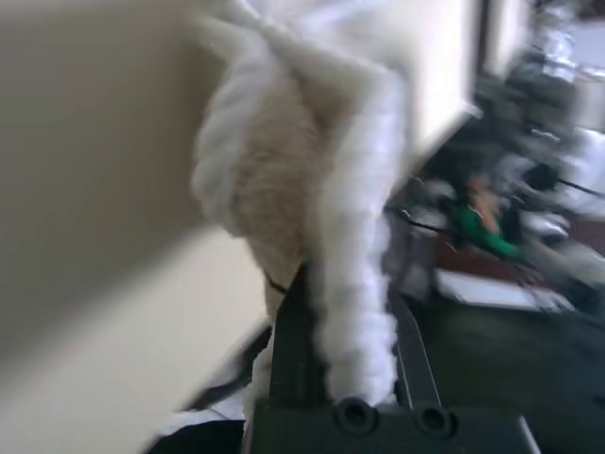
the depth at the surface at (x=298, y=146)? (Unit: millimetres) 122 millimetres
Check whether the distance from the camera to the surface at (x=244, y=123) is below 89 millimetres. no
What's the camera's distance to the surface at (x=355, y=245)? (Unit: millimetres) 96 millimetres
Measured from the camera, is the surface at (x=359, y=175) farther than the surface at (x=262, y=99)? no
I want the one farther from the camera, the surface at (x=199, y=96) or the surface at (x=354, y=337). the surface at (x=199, y=96)
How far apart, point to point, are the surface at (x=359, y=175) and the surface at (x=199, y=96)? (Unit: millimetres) 110 millimetres
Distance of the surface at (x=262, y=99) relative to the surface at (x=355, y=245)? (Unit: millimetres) 61 millimetres
